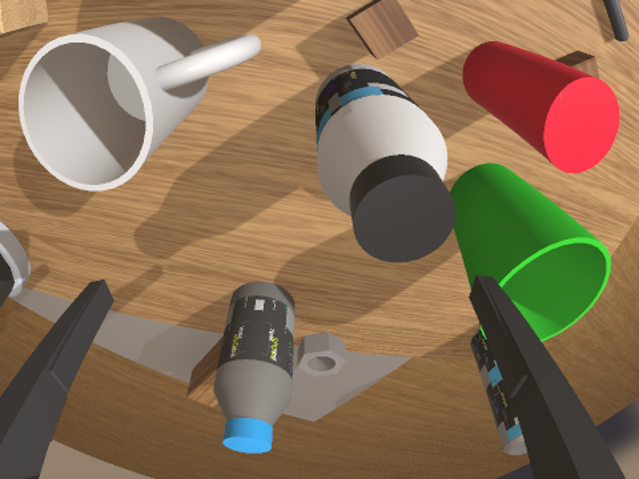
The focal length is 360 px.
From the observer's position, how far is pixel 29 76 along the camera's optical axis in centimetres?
9.7

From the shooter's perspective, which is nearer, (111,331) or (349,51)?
(349,51)

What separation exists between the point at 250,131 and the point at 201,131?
0.03 metres

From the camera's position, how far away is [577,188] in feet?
0.73

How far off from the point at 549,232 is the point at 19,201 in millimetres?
354

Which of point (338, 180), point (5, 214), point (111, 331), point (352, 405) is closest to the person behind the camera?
point (338, 180)

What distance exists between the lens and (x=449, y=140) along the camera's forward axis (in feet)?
0.67

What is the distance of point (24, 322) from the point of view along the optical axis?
146.3cm

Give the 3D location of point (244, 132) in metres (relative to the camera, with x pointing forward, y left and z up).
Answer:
(0.199, 0.043, 0.062)

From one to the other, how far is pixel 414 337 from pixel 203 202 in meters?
0.22

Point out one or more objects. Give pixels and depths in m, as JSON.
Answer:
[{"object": "cylinder", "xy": [545, 103], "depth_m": 0.108}, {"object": "mug", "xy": [104, 103], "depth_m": 0.166}, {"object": "block", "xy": [382, 27], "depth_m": 0.144}, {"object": "bottle", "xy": [382, 164], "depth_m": 0.098}, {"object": "nut", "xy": [321, 347], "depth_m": 0.297}, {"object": "cup", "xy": [519, 234], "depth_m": 0.147}]

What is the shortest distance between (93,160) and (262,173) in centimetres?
10.2

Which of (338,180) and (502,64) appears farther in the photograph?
(502,64)

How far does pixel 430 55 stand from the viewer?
172mm

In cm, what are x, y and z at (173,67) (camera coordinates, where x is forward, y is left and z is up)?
(11.1, 5.2, 6.2)

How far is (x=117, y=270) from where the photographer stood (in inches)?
10.34

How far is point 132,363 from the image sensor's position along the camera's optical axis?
1.63 metres

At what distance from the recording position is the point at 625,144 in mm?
198
